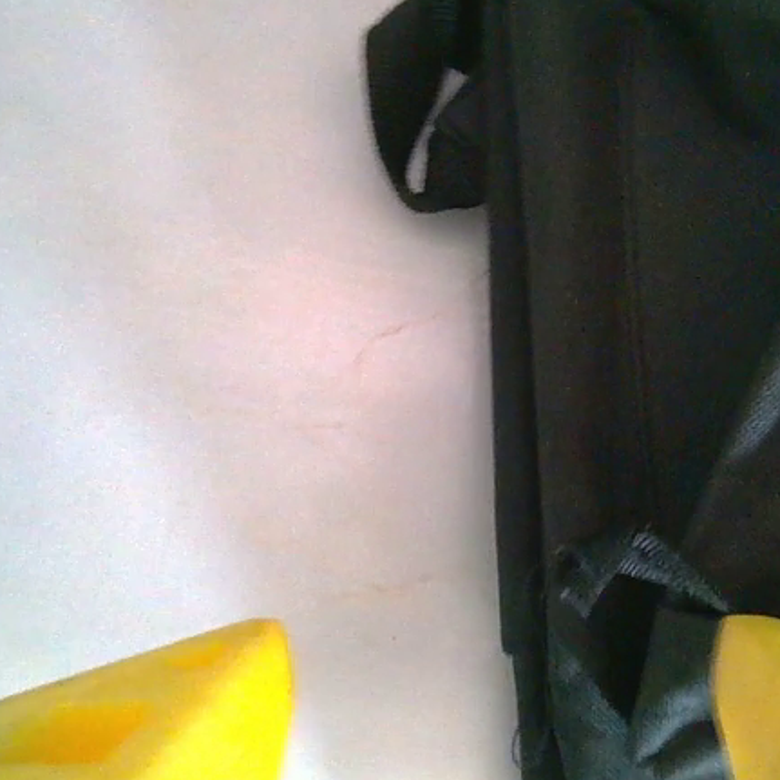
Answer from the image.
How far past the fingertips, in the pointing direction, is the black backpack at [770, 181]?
9.3 cm
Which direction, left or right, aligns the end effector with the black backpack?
right
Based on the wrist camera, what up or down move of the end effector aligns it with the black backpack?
up by 4.3 cm
